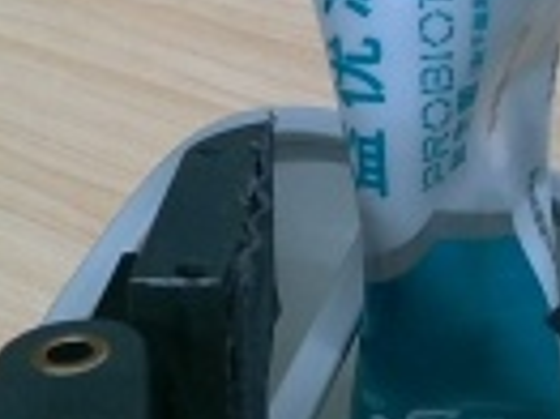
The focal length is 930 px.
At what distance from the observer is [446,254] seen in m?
0.094

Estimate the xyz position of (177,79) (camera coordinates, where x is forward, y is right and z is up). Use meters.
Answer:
(0.319, -0.034, 0.045)

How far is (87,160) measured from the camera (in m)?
0.299

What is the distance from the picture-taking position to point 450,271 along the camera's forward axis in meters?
0.095

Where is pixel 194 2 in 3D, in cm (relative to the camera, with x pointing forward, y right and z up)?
(34.3, -3.1, 7.7)

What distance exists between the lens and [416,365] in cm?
10.2

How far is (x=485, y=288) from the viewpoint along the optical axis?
0.318ft

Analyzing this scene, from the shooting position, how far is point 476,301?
97mm

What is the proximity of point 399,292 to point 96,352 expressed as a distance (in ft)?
0.119

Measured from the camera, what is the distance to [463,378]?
0.102 metres

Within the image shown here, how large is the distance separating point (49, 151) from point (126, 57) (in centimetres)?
4.7

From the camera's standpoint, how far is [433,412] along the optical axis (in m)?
0.106

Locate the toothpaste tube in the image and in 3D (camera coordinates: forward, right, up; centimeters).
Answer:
(446,14), at (7.9, 1.5, 1.7)
